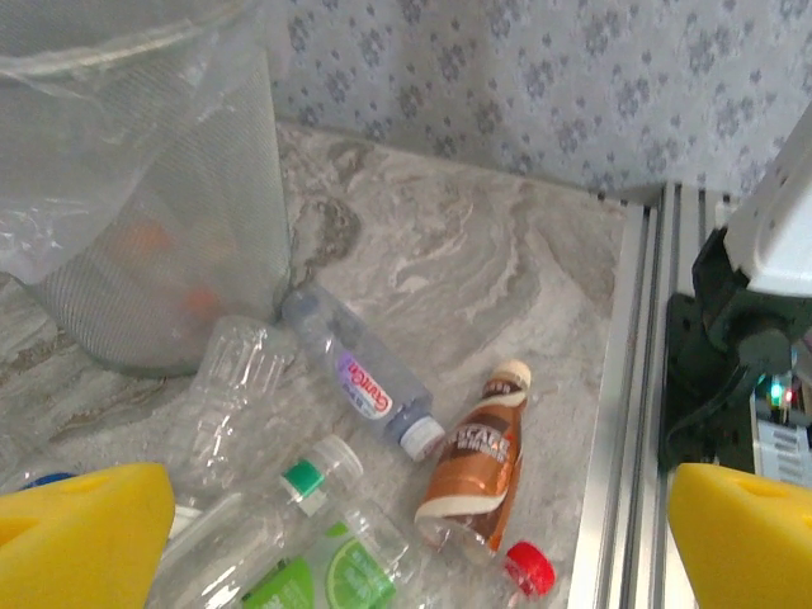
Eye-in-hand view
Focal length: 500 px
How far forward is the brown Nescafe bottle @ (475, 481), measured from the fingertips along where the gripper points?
Approximately 174 millimetres.
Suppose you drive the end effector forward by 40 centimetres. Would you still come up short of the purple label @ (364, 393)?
Nope.
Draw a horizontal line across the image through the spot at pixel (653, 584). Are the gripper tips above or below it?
Above.
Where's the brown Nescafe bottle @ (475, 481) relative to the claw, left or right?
Right.
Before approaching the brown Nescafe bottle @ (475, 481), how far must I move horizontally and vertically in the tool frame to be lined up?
Right 38 millimetres; down 172 millimetres.
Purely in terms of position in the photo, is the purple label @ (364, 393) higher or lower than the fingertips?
Higher.
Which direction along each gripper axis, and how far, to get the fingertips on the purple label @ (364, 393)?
Left 40 millimetres; down 152 millimetres; forward 243 millimetres.
